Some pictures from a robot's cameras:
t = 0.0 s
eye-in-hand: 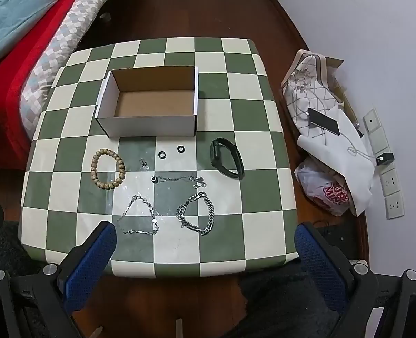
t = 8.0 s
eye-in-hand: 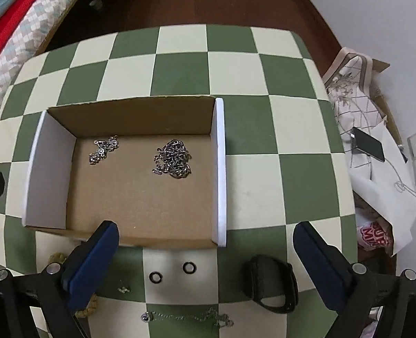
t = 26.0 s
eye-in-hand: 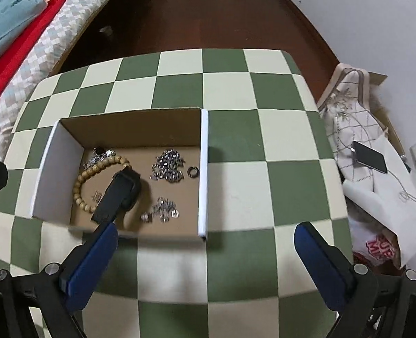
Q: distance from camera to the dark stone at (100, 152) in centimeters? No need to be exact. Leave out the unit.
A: 26
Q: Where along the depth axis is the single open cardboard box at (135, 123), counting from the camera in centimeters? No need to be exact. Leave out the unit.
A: 22
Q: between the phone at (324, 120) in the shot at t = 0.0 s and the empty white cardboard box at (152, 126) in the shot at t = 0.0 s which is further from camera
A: phone
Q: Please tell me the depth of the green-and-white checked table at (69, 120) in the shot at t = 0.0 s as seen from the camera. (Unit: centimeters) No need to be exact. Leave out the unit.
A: 40
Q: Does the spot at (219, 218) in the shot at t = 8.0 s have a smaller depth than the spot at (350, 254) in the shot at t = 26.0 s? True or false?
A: True.
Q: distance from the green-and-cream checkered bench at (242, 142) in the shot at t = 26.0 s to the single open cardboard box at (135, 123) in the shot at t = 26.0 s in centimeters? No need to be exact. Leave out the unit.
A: 13
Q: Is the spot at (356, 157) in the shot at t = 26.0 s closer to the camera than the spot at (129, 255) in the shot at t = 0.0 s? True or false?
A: False.
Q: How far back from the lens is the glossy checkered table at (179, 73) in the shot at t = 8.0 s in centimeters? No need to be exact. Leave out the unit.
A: 26
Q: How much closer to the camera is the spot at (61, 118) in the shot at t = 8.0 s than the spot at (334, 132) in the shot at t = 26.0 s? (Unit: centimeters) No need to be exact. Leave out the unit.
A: 38
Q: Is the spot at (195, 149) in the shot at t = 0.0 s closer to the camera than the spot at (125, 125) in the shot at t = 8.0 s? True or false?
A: False.
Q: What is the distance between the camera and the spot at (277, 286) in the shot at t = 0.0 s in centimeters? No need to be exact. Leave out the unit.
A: 33
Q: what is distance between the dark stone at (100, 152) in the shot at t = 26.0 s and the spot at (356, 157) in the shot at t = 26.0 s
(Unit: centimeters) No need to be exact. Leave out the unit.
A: 62
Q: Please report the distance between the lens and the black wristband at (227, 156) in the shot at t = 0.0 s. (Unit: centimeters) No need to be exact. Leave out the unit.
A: 40
